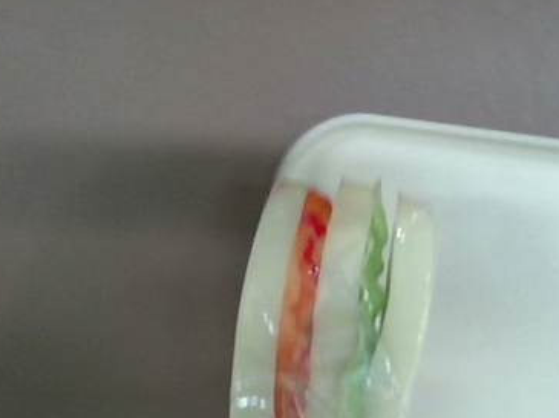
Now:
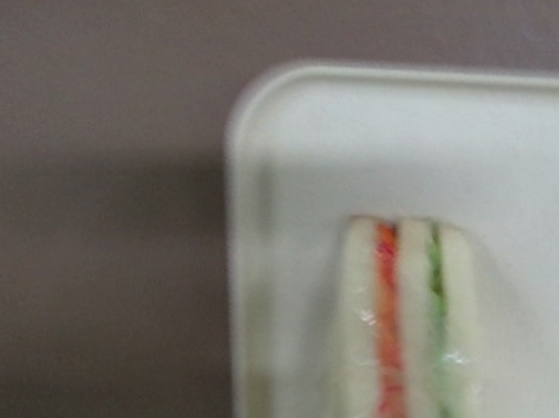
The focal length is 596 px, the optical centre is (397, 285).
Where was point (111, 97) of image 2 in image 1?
[155, 127]
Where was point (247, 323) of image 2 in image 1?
hidden
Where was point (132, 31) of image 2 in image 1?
[183, 64]
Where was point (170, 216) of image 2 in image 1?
[205, 249]
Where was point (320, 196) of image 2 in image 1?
hidden
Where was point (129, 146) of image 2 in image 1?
[169, 177]
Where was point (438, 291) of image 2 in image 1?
moved
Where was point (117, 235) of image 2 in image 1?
[149, 263]
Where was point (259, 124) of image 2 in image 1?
[303, 166]
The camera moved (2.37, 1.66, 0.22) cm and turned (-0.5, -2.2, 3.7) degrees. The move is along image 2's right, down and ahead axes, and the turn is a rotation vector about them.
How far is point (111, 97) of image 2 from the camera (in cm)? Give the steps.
Same point in image 1: (155, 127)
Lens distortion: small
With the camera's turn undone = (155, 127) rotated by (0.5, 2.2, -3.7) degrees = (171, 139)
Shift in x = 171 - 111 = 60 px
Pixels from centre = 171 - 397 = -226 px
Depth = (focal length * move right - pixels from centre * move ahead) / shift = (596 * 2.37 - (-226) * 0.22) / 60 = (1412.52 - (-49.72)) / 60 = 1462.24 / 60 = 24.4 cm
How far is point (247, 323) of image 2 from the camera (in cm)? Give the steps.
Same point in image 1: hidden, so can't triangulate
Estimated depth ~ 25.6 cm
